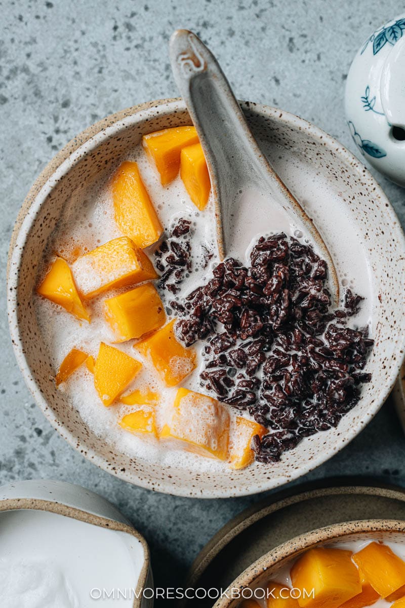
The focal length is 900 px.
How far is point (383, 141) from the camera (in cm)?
35.1
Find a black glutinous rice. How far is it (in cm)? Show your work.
Location: (278, 343)
Opposite edges: (232, 259), (316, 430)
Span in the image = √((316 - 232)² + (430 - 259)²) = 191 px
Real span ≈ 7.5 cm
Distance from the camera = focal length · real span / span in the image = 900 · 7.5 / 191 = 35.3 cm
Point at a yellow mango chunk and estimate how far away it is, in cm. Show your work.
Location: (134, 206)
Opposite edges: (121, 164), (147, 246)
Span in the image = √((147 - 121)² + (246 - 164)²) = 86 px
Real span ≈ 3.4 cm
Distance from the camera = focal length · real span / span in the image = 900 · 3.4 / 86 = 35.6 cm
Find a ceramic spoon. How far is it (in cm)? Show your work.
Location: (232, 149)
Opposite edges: (174, 32), (334, 302)
Span in the image = √((334 - 174)² + (302 - 32)²) = 314 px
Real span ≈ 11.9 cm
Distance from the camera = focal length · real span / span in the image = 900 · 11.9 / 314 = 34.1 cm
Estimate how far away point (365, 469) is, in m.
0.392
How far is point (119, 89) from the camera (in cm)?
39.5
